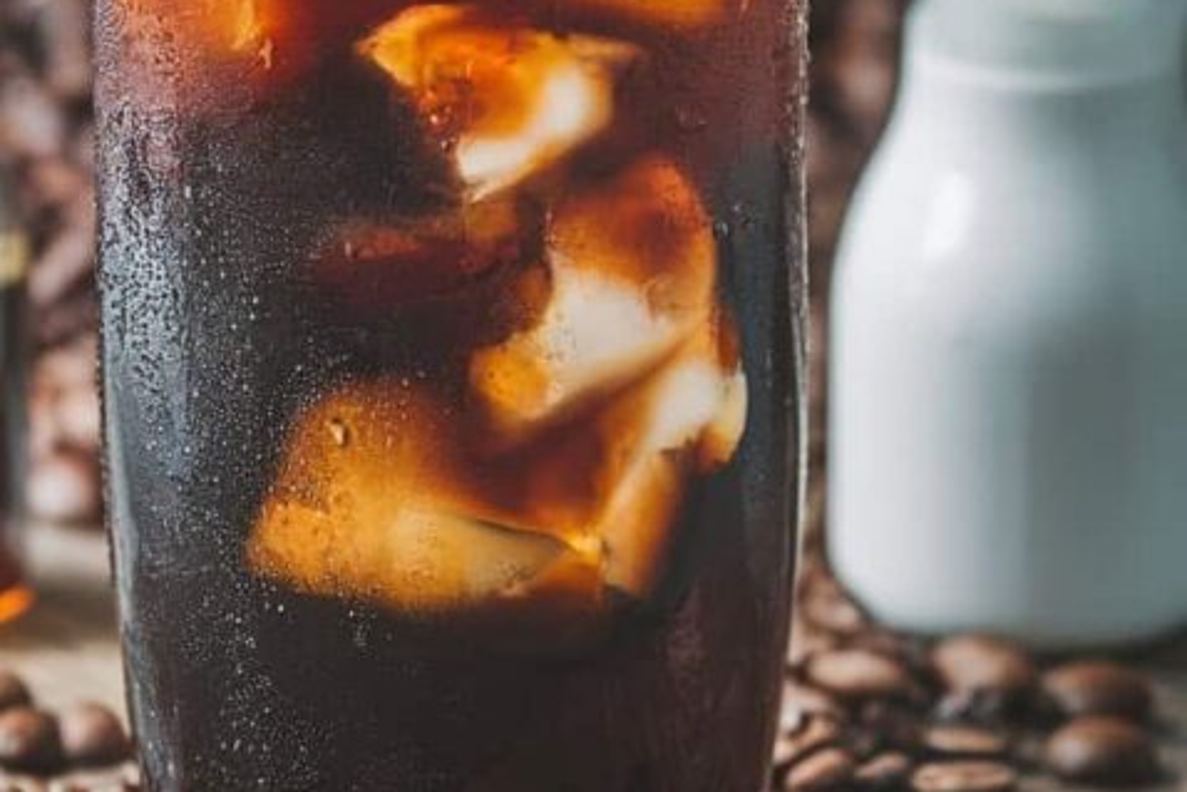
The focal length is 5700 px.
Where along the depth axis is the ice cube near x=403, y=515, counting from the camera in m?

0.635m.

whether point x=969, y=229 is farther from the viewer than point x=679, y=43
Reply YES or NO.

YES.

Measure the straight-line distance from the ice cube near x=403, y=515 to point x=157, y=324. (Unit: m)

0.038m.

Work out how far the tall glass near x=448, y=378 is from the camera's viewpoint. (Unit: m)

0.631m.

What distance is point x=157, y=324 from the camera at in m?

0.649m.

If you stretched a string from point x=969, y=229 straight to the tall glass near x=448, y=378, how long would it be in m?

0.150m.

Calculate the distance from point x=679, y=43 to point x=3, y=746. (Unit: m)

0.159m.

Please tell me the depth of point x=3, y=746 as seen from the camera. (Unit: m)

0.734m.

